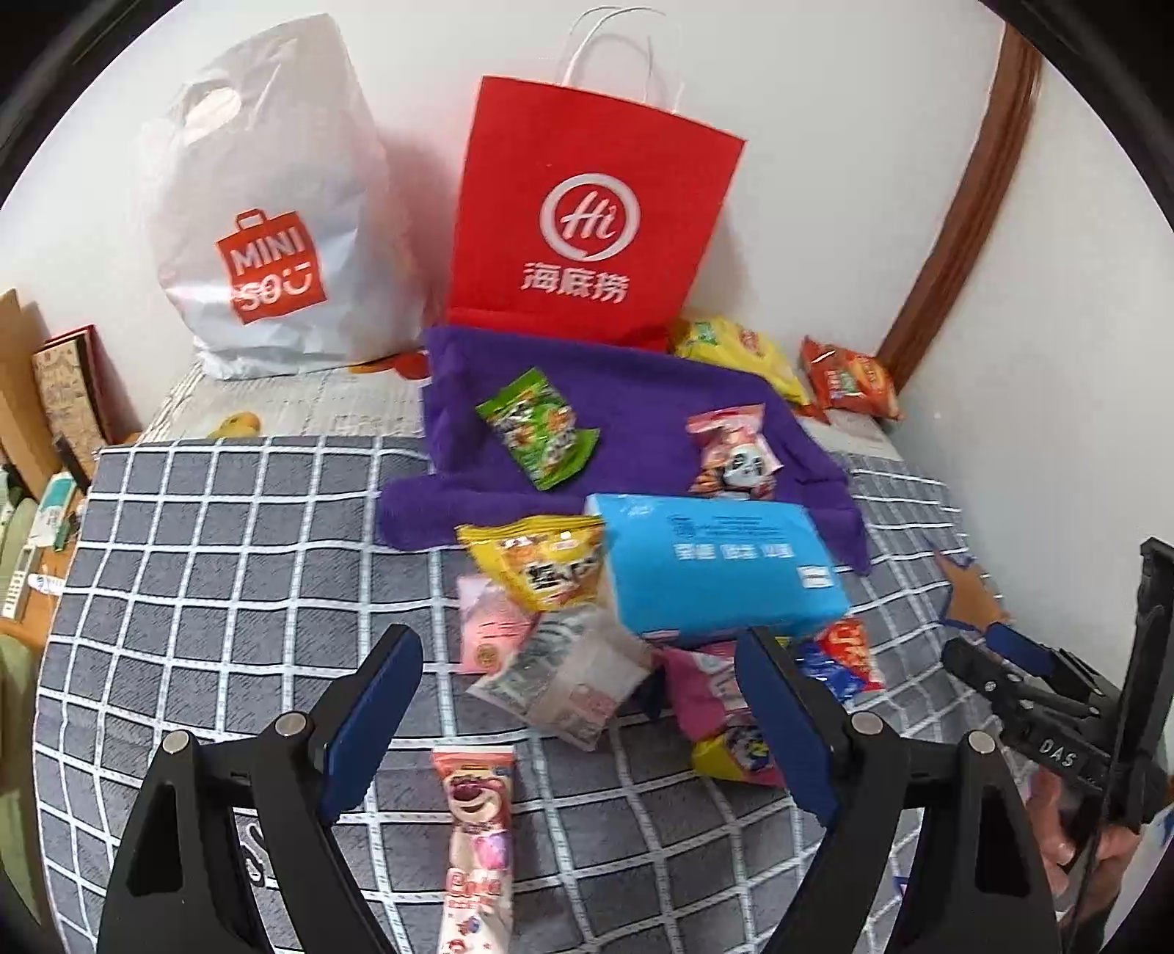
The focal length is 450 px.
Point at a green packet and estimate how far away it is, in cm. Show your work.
Location: (538, 430)
Endpoints: (508, 384), (578, 473)
Size in pixels = √((578 - 508)² + (473 - 384)²) = 113 px
Real size ≈ 7.9 cm
Depth = focal length · real size / size in pixels = 450 · 7.9 / 113 = 31.5 cm
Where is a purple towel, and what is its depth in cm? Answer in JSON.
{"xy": [638, 381], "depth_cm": 42.4}
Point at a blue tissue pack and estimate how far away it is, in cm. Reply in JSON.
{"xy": [714, 566], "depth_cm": 22.6}
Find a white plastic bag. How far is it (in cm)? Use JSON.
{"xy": [271, 251], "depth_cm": 25.0}
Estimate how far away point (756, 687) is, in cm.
9.3
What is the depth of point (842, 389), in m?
0.537
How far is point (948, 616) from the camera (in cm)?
32.2
